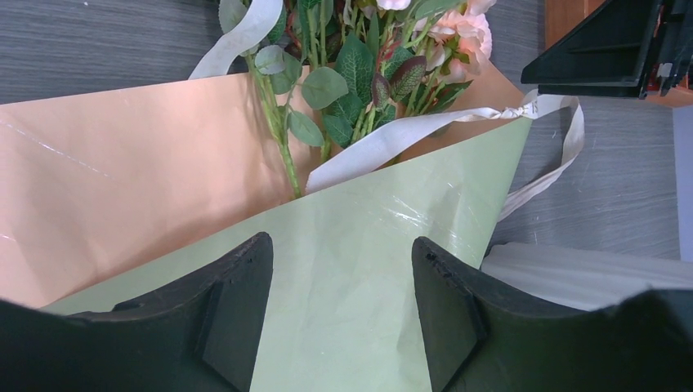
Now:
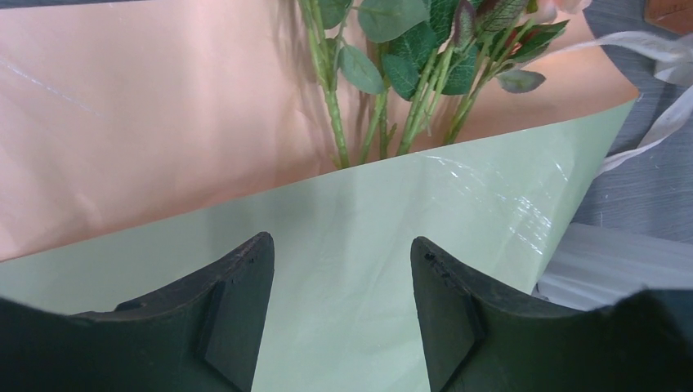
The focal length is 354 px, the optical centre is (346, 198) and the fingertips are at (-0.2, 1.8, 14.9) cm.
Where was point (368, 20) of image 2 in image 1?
[309, 93]
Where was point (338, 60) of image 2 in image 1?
[287, 122]
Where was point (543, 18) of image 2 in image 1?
[456, 78]
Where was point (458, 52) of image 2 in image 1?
[380, 111]
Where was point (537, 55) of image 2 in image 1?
[448, 107]
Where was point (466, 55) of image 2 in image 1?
[386, 112]
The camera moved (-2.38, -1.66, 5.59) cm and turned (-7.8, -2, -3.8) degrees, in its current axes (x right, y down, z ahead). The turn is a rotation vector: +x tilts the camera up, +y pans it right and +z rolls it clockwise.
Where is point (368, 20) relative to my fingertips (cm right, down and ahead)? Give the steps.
Same point in image 1: (309, 93)
Lens distortion: small
Corrected for the turn = (309, 93) rotated by (7.8, 2, 3.8) degrees = (329, 36)
Disparity in x = 329 - 368 = -39 px
Pixels from centre = 329 - 346 = -17 px
Depth = (focal length · move right - pixels from centre · move ahead) / disparity = (354 · (-2.38) - (-17) · 5.59) / (-39) = (-842.52 - (-95.03)) / (-39) = -747.49 / (-39) = 19.2 cm
Right of the camera = (x - centre x) · depth / focal length = (368 - 346) · 19.2 / 354 = 1.2 cm
Down from the camera = (y - centre y) · depth / focal length = (20 - 198) · 19.2 / 354 = -9.7 cm
From the fingertips = (right, down, depth) - fingertips = (1.2, -9.7, 19.2) - (-0.2, 1.8, 14.9) = (1.4, -11.5, 4.3) cm
Between the fingers? no
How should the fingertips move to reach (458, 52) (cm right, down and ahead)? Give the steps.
Same point in image 1: (380, 111)
Lens distortion: small
Corrected for the turn = (380, 111) rotated by (7.8, 2, 3.8) degrees = (402, 60)
Disparity in x = 402 - 458 = -56 px
Pixels from centre = 402 - 346 = 56 px
Depth = (focal length · move right - pixels from centre · move ahead) / disparity = (354 · (-2.38) - 56 · 5.59) / (-56) = (-842.52 - 313.04) / (-56) = -1155.56 / (-56) = 20.6 cm
Right of the camera = (x - centre x) · depth / focal length = (458 - 346) · 20.6 / 354 = 6.5 cm
Down from the camera = (y - centre y) · depth / focal length = (52 - 198) · 20.6 / 354 = -8.5 cm
From the fingertips = (right, down, depth) - fingertips = (6.5, -8.5, 20.6) - (-0.2, 1.8, 14.9) = (6.7, -10.3, 5.7) cm
Between the fingers? no
